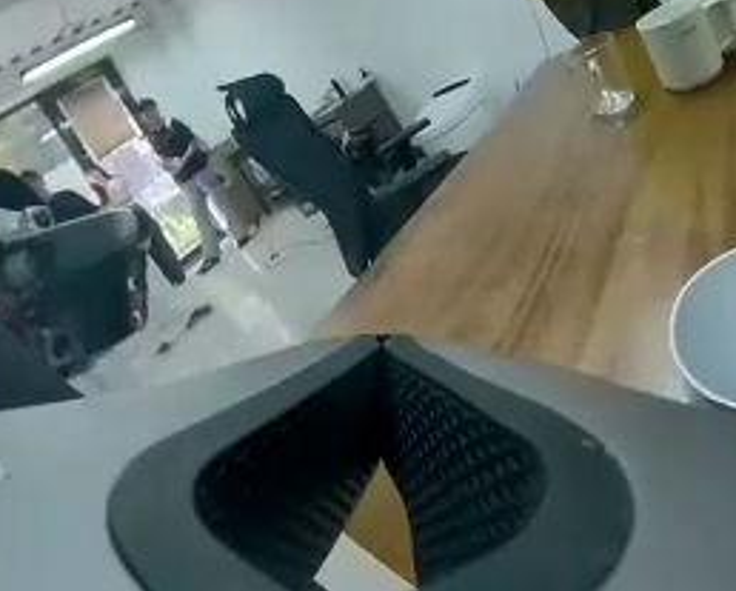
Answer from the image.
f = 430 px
Question: Estimate how far from the lens the spot at (x=571, y=341) is. Use m. Just the number.
Answer: 0.32

Question: Is the spot at (x=195, y=41) less than 7 meters out from the lens? Return a boolean.
Answer: True

Question: What's the camera depth reading for the spot at (x=158, y=312) in m? Just the number.
Answer: 3.36

Question: What distance is the spot at (x=221, y=241) from the camera at in m? Just the number.
Answer: 4.41

Question: Of the spot at (x=226, y=321) and the spot at (x=292, y=218), is the latter farther from the camera? Return a boolean.
Answer: True

Question: What's the depth of the spot at (x=332, y=161) in this frame in m? Just the number.
Answer: 1.54

Question: Please compute the straight-line distance between the spot at (x=221, y=241) and the spot at (x=226, y=321). Use m. Just the number.
Answer: 1.69

